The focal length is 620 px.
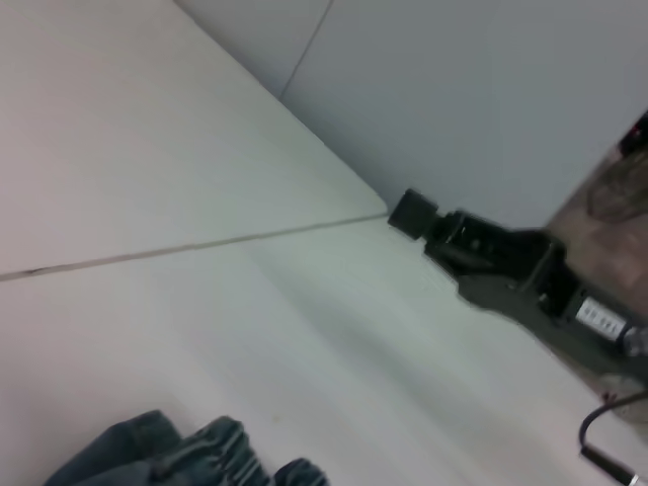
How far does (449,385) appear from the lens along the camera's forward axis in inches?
19.65

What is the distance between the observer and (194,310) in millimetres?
407

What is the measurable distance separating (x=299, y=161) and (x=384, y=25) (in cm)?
20.7

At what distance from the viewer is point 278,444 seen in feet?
1.161

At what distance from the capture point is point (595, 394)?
630 millimetres

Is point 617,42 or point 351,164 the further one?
point 351,164

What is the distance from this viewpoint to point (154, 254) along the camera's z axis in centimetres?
43.2

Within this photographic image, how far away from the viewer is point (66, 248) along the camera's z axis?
1.277ft

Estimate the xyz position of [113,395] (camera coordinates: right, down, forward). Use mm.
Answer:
(-105, 78, 322)

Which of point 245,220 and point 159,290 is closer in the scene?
point 159,290

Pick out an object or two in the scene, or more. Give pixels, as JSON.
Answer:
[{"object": "denim ruffles", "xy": [183, 457]}]

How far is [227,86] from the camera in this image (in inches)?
30.29

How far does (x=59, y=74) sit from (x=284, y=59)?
1.149ft

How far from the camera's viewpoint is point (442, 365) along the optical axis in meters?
0.518

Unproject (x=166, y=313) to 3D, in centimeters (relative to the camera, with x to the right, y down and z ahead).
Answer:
(-9.5, 4.3, 39.1)

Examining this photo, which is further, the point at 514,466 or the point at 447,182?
the point at 447,182

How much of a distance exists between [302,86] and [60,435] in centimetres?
63.4

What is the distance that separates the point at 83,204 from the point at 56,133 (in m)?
0.088
